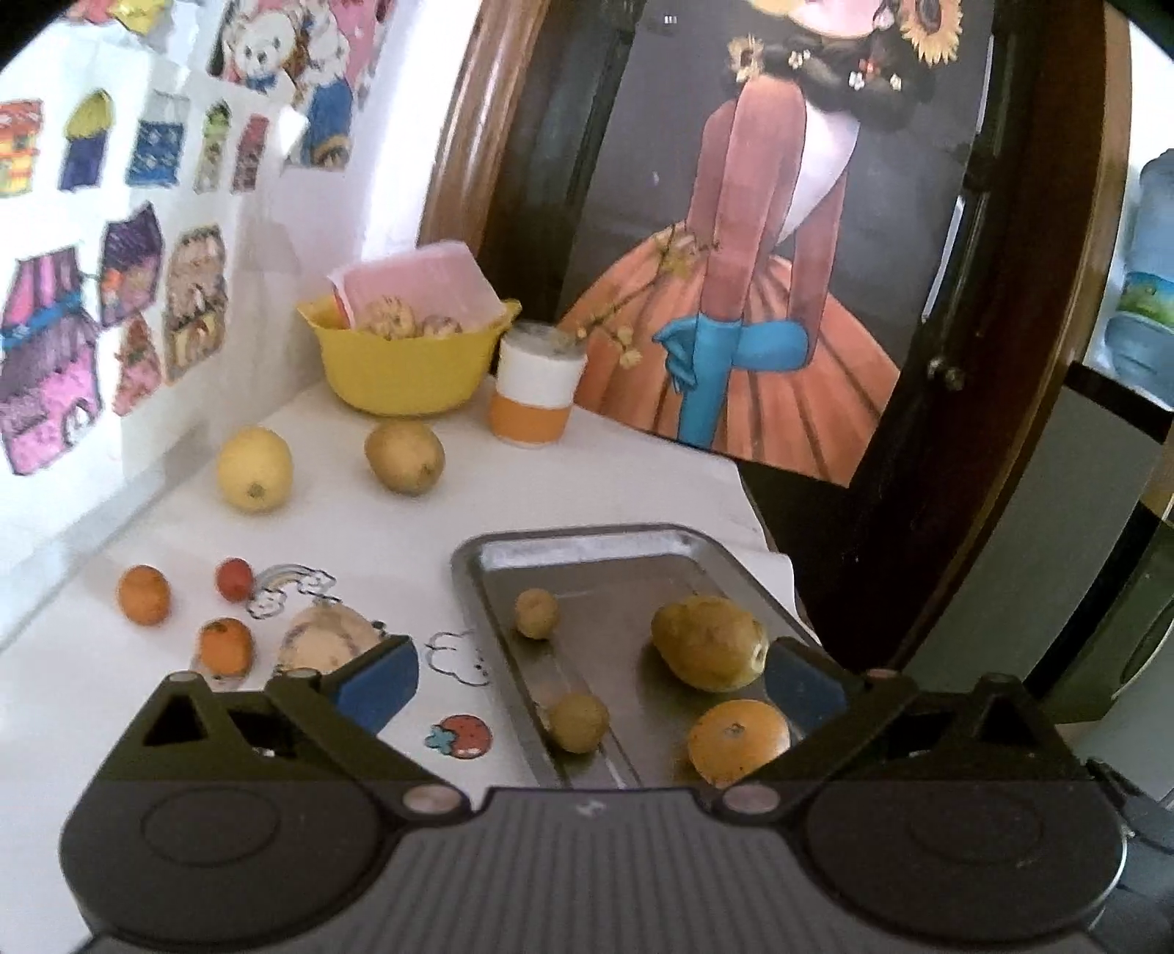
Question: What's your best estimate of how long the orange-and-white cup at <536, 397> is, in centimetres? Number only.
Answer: 11.6

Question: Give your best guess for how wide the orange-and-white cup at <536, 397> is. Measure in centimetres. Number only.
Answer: 7.4

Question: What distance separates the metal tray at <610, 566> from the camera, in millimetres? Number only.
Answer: 379

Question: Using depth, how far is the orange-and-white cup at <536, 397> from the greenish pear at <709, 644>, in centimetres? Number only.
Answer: 30.2

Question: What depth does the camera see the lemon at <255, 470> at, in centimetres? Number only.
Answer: 29.9

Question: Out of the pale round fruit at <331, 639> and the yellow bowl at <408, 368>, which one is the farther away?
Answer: yellow bowl

